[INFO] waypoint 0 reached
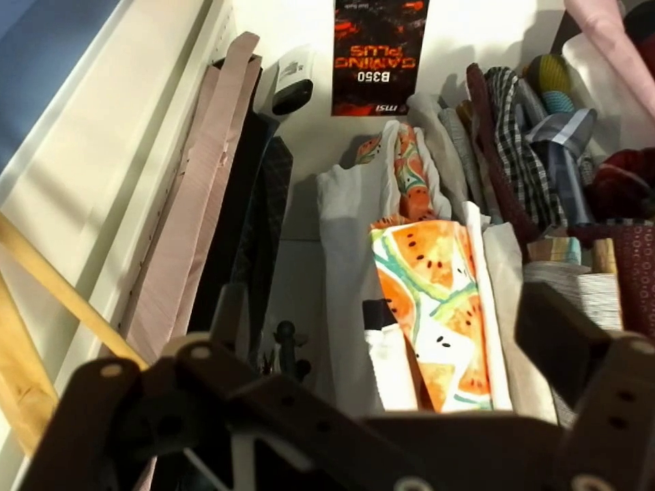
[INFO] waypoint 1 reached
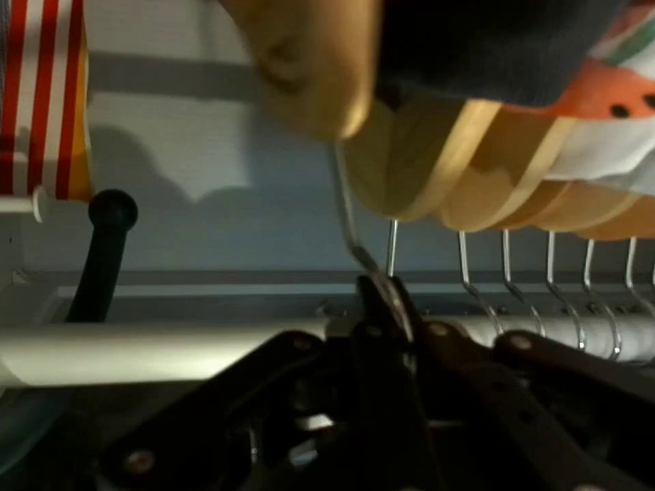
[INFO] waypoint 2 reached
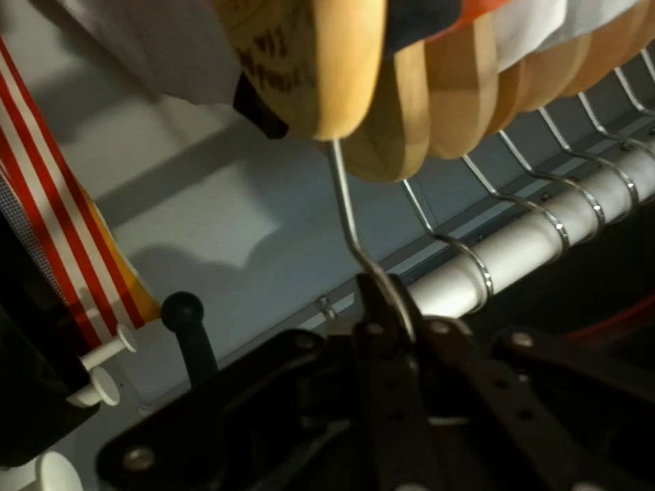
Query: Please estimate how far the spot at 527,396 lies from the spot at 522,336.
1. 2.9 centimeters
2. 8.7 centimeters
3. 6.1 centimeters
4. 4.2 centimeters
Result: 1. 2.9 centimeters
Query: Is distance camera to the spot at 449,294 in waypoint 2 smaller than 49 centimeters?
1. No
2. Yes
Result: 2. Yes
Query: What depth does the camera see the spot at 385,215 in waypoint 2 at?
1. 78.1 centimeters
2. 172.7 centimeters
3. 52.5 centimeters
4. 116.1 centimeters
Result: 3. 52.5 centimeters
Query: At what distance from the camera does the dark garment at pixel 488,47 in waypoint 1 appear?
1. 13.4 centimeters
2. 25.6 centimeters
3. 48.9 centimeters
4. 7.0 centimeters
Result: 1. 13.4 centimeters
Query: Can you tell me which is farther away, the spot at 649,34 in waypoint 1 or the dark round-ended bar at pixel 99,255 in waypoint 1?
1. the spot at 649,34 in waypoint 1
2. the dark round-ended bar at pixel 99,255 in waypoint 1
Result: 2. the dark round-ended bar at pixel 99,255 in waypoint 1
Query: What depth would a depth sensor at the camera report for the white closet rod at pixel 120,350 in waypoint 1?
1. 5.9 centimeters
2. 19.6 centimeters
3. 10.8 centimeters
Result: 2. 19.6 centimeters
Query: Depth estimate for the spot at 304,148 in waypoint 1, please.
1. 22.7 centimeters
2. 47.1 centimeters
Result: 2. 47.1 centimeters
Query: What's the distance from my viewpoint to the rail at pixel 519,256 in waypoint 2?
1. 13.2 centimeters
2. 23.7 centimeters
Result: 2. 23.7 centimeters
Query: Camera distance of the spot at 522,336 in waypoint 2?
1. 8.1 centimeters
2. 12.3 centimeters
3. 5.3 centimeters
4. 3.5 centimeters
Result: 2. 12.3 centimeters
